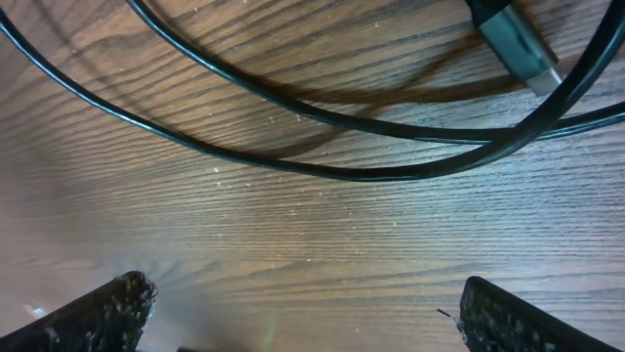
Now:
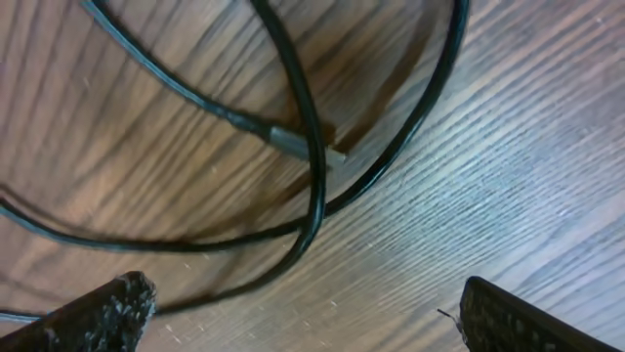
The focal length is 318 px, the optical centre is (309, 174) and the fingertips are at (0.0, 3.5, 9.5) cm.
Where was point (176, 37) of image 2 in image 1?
out of view
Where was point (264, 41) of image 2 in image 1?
out of view
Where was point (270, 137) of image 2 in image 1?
[485, 20]
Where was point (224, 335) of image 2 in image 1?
[266, 199]
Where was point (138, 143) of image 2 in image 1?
out of view
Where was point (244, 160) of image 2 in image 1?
[419, 32]
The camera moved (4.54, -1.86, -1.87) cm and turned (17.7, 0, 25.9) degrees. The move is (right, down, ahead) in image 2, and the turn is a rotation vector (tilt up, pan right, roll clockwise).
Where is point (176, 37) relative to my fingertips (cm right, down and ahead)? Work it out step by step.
Match in image 1: out of view, so can't triangulate
Depth ≈ 10.9 cm
Right of the camera = (x − centre x) × depth ÷ focal length = (176 − 309) × 10.9 ÷ 318 = -4.6 cm
Down from the camera = (y − centre y) × depth ÷ focal length = (37 − 174) × 10.9 ÷ 318 = -4.7 cm
Offset = (right, down, depth) − fingertips = (-4.6, -4.7, 10.9) − (0.0, 3.5, 9.5) = (-4.6, -8.2, 1.4) cm
Between the fingers? no
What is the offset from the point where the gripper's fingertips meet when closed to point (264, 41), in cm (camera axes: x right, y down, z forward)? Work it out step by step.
Match in image 1: out of view, so can't triangulate
Depth ≈ 10.8 cm
Right of the camera = (x − centre x) × depth ÷ focal length = (264 − 309) × 10.8 ÷ 318 = -1.5 cm
Down from the camera = (y − centre y) × depth ÷ focal length = (41 − 174) × 10.8 ÷ 318 = -4.5 cm
Offset = (right, down, depth) − fingertips = (-1.5, -4.5, 10.8) − (0.0, 3.5, 9.5) = (-1.5, -8.0, 1.3) cm
Between the fingers? no
